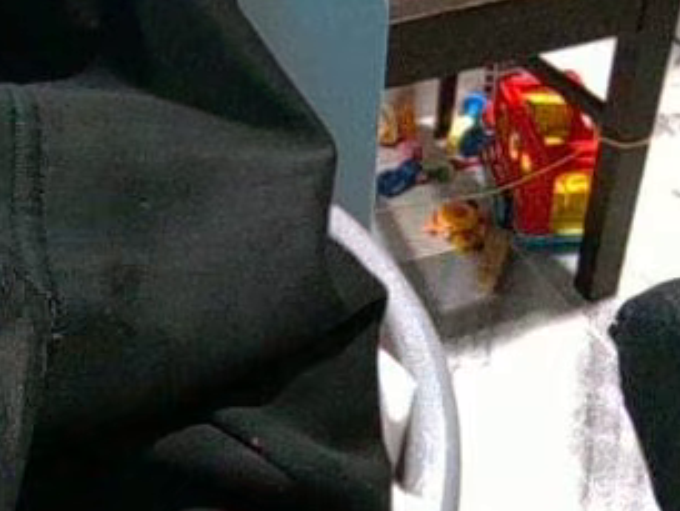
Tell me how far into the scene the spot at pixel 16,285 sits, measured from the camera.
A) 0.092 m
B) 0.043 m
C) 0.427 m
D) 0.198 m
A
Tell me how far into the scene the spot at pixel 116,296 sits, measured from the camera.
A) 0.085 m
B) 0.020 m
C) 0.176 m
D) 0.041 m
C
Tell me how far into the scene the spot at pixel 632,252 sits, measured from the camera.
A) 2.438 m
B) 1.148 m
B
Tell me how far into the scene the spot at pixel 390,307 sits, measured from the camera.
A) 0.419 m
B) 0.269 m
B
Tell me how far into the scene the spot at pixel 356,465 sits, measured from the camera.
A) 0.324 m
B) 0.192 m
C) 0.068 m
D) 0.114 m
B
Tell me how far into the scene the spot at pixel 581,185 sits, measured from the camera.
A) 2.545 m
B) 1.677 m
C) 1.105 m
C
